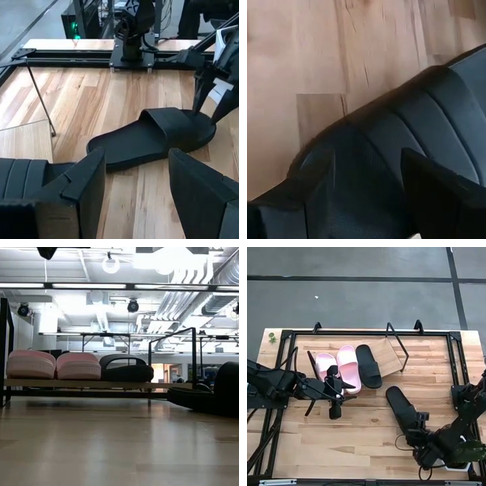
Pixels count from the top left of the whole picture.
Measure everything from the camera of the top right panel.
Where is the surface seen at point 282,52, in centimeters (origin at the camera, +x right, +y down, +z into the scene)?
(-6.4, -5.0, 15.8)

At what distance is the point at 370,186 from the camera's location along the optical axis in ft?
0.413

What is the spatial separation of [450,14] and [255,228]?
0.921ft

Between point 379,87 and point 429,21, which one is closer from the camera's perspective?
point 379,87

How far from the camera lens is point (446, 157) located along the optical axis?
13.6 centimetres

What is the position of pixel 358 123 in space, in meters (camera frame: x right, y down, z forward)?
(-0.005, 0.002, 0.127)

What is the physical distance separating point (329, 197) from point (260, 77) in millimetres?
106

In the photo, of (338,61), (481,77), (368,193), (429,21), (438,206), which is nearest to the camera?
(438,206)

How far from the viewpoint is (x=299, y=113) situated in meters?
0.158

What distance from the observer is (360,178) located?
0.409 feet

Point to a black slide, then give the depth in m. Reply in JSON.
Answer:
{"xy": [426, 126], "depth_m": 0.131}

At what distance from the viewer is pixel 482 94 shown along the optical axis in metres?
0.204

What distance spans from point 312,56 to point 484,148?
14.1 centimetres

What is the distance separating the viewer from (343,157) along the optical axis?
123 mm

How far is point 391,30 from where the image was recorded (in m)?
0.209

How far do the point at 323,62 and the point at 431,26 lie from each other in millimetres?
133

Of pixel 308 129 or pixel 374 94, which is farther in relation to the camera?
pixel 374 94

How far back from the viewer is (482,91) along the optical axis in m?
0.205
